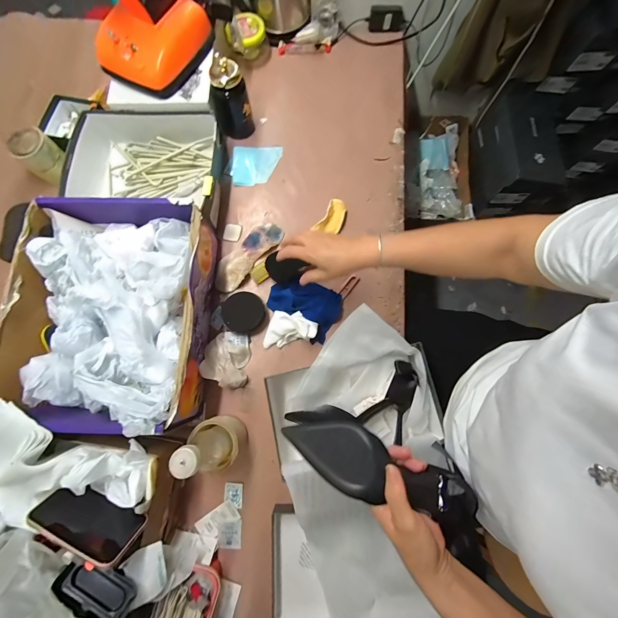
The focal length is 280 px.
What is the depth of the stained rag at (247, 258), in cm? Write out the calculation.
Endpoints: (277, 225), (216, 288)
Real size ≈ 19.9 cm
Size in pixels = √((277 - 216)² + (288 - 225)²) = 88 px
Distance from the camera = focal length × real size / size in pixels = 280 × 19.9 / 88 = 63.3 cm
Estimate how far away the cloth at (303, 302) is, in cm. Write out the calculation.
Endpoints: (274, 284), (333, 324)
Real size ≈ 15.5 cm
Size in pixels = √((333 - 274)² + (324 - 284)²) = 71 px
Distance from the camera = focal length × real size / size in pixels = 280 × 15.5 / 71 = 61.1 cm
